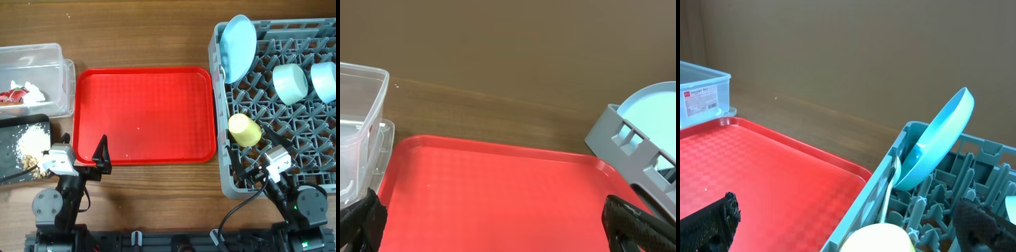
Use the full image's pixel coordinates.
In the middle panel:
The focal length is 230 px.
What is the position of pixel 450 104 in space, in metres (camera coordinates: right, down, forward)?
(-0.130, -0.048, 0.509)

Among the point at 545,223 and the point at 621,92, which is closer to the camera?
the point at 545,223

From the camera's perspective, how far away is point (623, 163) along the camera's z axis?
1.465 feet

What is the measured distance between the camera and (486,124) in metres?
0.48

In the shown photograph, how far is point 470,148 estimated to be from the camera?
38.9 cm

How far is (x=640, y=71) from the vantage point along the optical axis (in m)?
0.69

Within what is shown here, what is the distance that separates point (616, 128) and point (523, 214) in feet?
0.94

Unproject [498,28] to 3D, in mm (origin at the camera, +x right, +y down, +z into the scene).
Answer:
(-23, -232, 538)

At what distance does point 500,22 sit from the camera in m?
0.53

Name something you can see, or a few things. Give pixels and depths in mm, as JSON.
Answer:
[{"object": "rack", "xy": [634, 154], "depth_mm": 431}]

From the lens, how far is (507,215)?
0.30m

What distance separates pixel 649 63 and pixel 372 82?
0.71 m

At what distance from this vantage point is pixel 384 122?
0.38 m

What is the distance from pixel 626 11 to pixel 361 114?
0.63m

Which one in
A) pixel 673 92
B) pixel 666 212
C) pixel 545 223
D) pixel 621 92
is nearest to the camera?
pixel 545 223

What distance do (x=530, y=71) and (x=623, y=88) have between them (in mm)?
308

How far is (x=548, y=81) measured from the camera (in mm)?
646

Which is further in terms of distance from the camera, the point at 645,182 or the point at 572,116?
the point at 572,116
